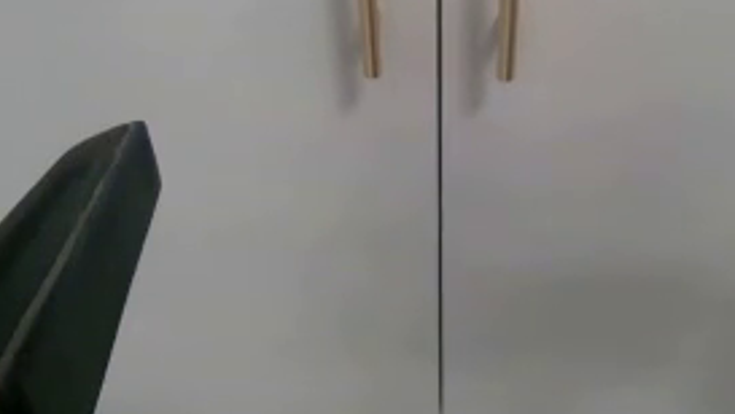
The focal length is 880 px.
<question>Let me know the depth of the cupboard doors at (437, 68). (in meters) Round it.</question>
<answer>~0.54 m.</answer>
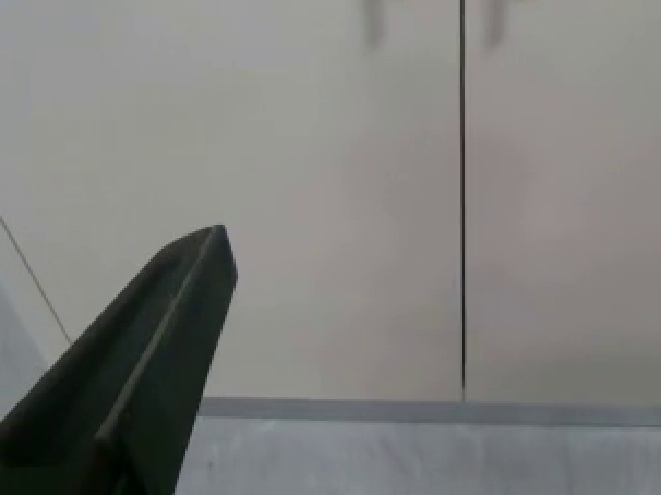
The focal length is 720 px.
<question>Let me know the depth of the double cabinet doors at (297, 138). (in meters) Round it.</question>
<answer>~0.54 m.</answer>
